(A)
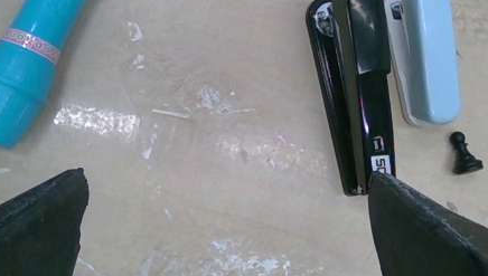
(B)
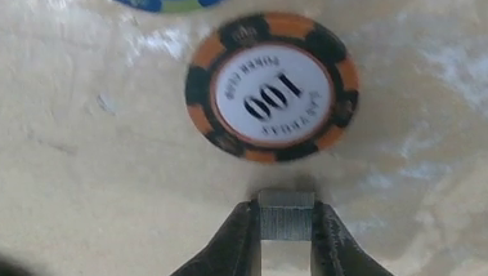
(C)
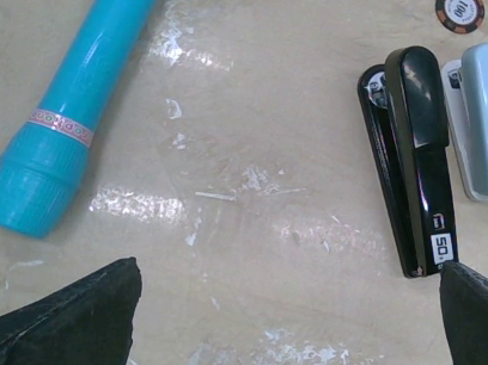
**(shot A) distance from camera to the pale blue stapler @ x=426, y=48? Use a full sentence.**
Seen from the camera, the pale blue stapler @ x=426, y=48 lies at a depth of 33.0 cm.

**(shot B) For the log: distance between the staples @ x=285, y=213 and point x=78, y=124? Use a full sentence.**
The 3D distance between the staples @ x=285, y=213 and point x=78, y=124 comes to 5.6 cm.

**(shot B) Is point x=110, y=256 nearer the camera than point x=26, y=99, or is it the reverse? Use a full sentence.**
Of the two, point x=110, y=256 and point x=26, y=99, the one nearest the camera is point x=26, y=99.

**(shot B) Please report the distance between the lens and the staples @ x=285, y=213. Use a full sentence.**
The image puts the staples @ x=285, y=213 at a depth of 14.7 cm.

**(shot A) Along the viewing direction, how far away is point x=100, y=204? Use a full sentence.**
From the look of it, point x=100, y=204 is 33.4 cm from the camera.

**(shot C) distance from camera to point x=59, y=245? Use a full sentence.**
Along the camera's viewing axis, point x=59, y=245 is 33.9 cm out.

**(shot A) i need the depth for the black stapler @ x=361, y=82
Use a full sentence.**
Along the camera's viewing axis, the black stapler @ x=361, y=82 is 31.1 cm out.

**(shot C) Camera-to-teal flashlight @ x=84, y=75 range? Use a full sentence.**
Relative to the camera, the teal flashlight @ x=84, y=75 sits at a depth of 32.2 cm.

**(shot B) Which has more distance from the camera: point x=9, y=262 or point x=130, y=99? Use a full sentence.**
Of point x=130, y=99 and point x=9, y=262, the more remote from the camera is point x=9, y=262.

